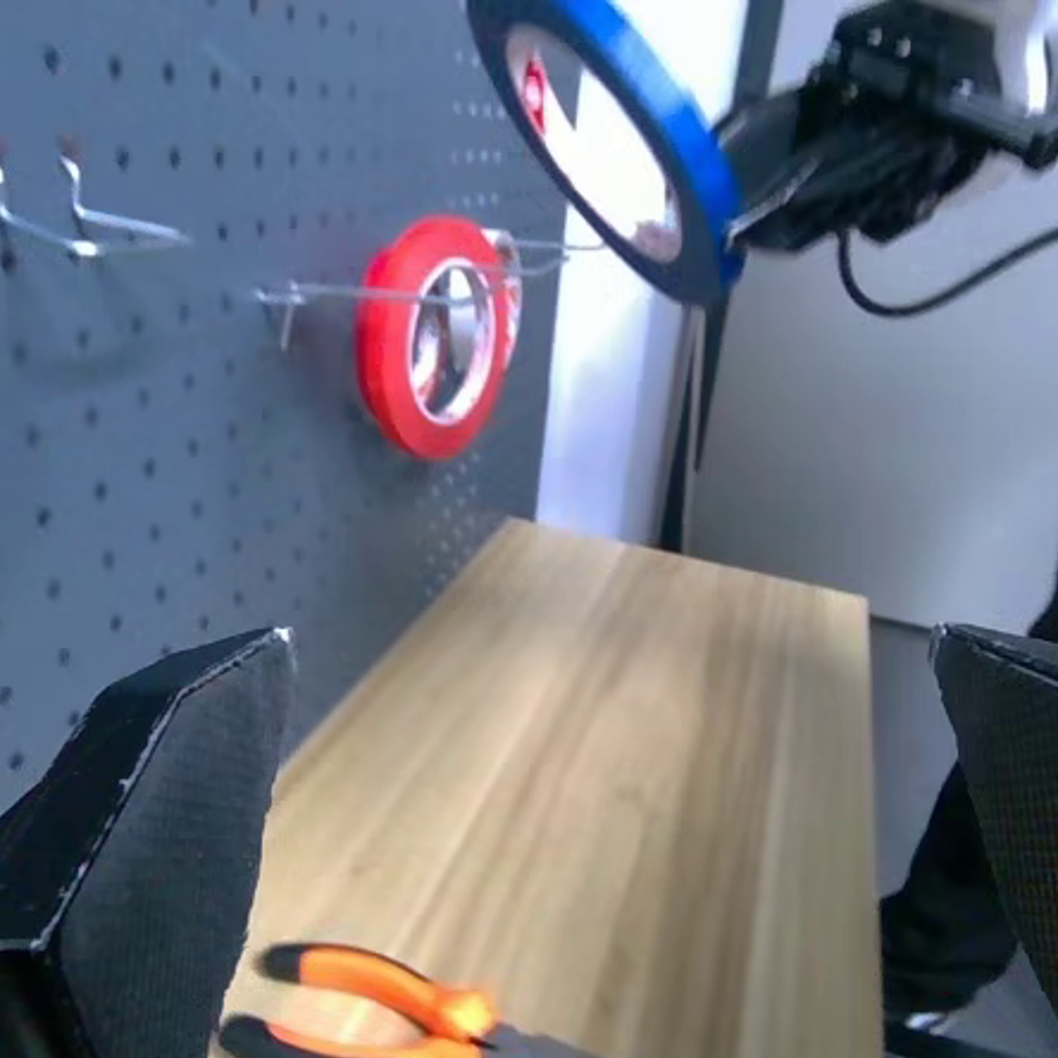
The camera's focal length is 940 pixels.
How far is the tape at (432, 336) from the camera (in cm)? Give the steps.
Real size ~ 11.2 cm
Edge pixels: (432, 218), (432, 458)
Apparent size = 458 - 218 = 240 px
Depth = focal length * real size / apparent size = 940 * 11.2 / 240 = 43.9 cm
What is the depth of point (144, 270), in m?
0.287
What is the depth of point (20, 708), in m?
0.280
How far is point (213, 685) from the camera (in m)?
0.083
